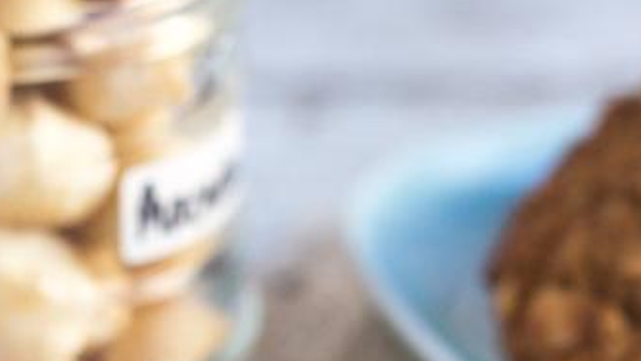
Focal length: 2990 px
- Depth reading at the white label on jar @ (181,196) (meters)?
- Estimated at 0.346 m.
